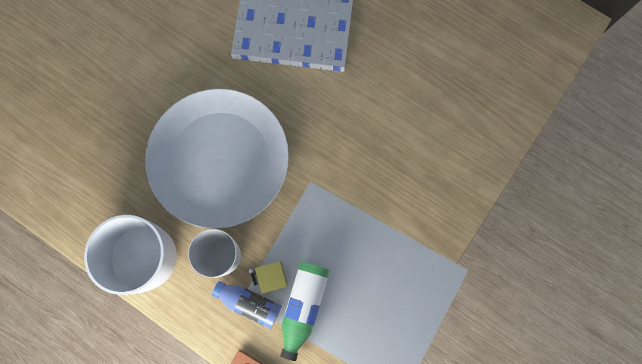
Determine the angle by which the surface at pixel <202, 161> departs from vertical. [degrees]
90
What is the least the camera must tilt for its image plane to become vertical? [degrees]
79
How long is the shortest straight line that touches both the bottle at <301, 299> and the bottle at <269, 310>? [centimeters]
1.0
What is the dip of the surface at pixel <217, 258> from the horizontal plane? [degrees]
0
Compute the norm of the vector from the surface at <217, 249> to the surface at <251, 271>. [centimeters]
7.9
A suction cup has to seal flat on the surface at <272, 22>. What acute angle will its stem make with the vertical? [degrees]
0
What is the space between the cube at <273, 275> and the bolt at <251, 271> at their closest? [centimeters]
0.5
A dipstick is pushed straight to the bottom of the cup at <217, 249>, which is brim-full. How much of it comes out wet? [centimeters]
10.6
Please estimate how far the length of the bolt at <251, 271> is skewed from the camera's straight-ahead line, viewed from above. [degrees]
20
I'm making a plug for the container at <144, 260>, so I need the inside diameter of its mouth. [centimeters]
12.7
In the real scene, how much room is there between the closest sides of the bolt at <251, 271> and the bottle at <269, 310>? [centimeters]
1.3
